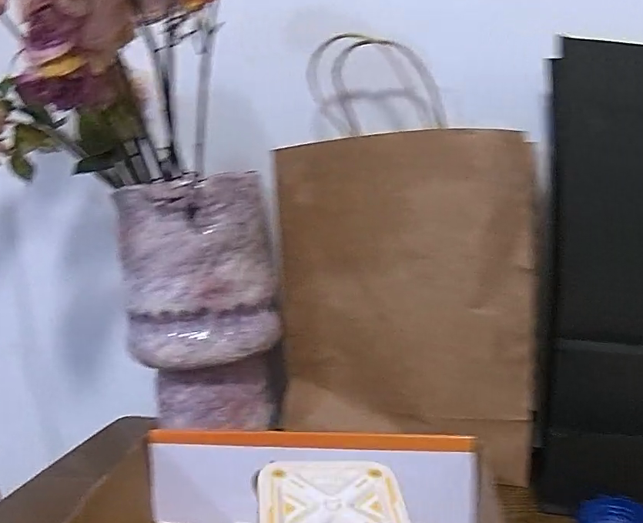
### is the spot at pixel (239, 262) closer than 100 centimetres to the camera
Yep

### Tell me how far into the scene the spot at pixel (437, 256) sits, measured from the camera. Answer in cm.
I'd estimate 42.5 centimetres.

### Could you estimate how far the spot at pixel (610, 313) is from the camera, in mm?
I'd say 341 millimetres.

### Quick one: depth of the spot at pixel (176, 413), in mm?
Maybe 469 millimetres.

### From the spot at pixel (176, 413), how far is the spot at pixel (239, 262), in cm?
Around 14.2 centimetres.

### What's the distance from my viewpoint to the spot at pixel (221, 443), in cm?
It's 36.7 centimetres away.

